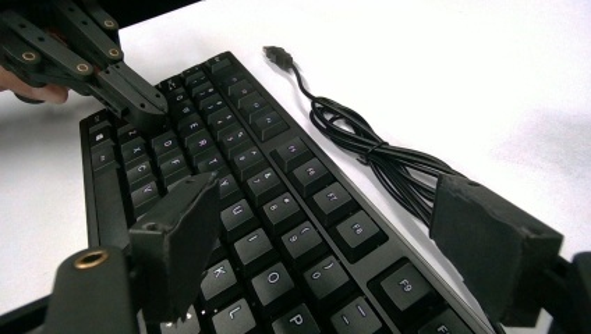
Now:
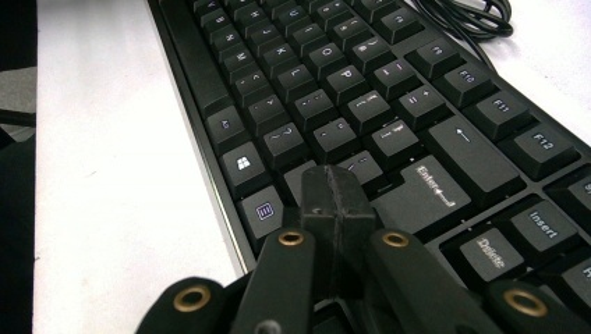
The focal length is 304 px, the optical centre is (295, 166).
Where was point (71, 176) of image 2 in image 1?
out of view
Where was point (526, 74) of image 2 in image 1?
hidden
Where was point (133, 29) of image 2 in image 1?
[66, 202]
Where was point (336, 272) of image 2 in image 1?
moved
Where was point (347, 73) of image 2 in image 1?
[298, 318]
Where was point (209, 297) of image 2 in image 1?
on the gripper
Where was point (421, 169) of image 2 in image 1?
moved
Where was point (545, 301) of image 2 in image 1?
on the gripper
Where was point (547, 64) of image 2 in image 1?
hidden
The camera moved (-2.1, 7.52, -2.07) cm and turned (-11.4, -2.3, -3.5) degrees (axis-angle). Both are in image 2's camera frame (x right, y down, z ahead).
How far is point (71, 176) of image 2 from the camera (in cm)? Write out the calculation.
Match in image 1: out of view, so can't triangulate
Depth by eye ~ 16.2 cm
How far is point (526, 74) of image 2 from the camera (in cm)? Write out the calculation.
Match in image 1: hidden, so can't triangulate
Depth by eye ~ 14.5 cm
